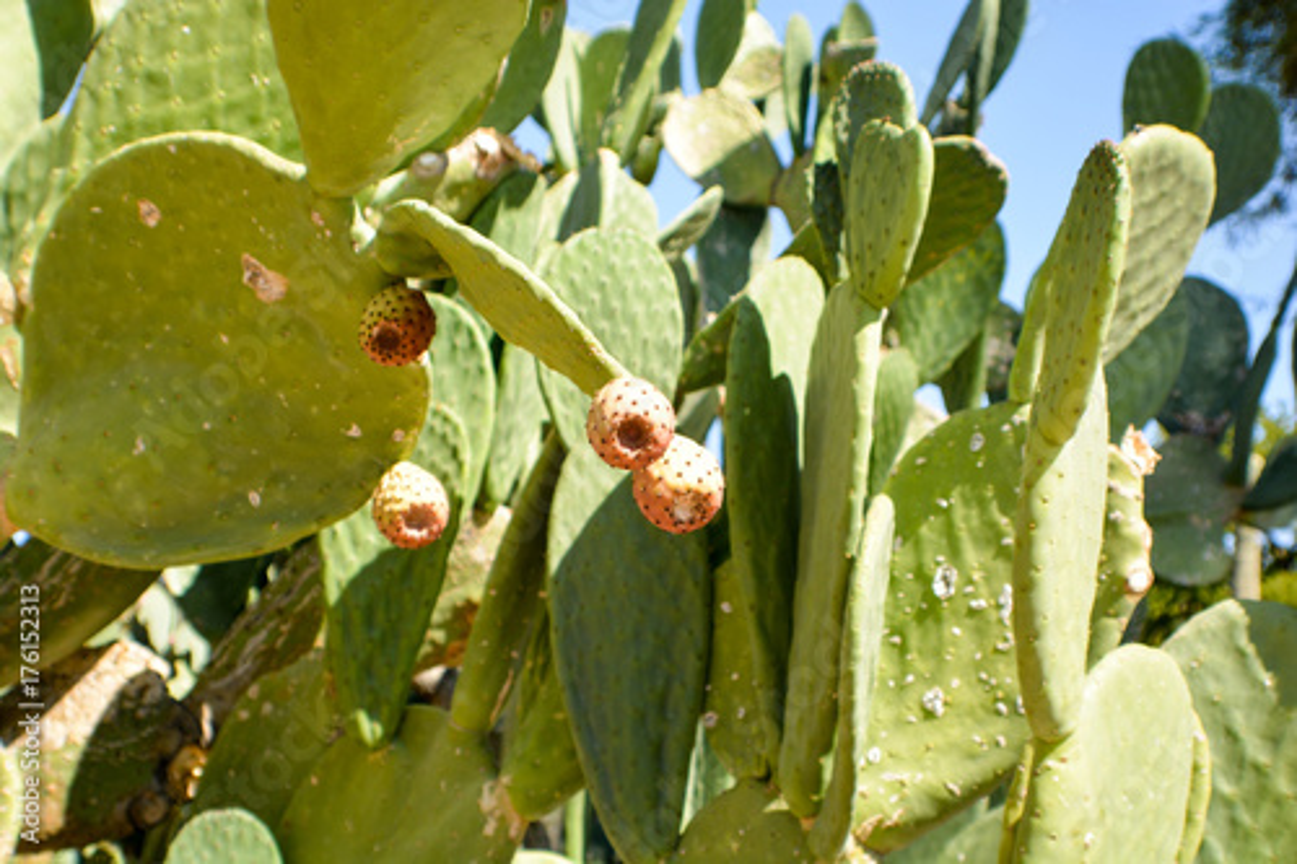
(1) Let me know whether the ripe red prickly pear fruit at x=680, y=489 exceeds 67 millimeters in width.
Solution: Nope.
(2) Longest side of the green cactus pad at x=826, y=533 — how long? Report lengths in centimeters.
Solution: It's 35.4 centimeters long.
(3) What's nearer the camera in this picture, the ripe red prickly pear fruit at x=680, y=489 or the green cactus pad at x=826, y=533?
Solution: Pretty sure it's the ripe red prickly pear fruit.
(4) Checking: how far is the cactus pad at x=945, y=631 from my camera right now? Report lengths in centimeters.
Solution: It's 132.1 centimeters away.
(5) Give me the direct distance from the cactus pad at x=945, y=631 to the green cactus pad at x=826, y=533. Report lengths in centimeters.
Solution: Best guess: 13.4 centimeters.
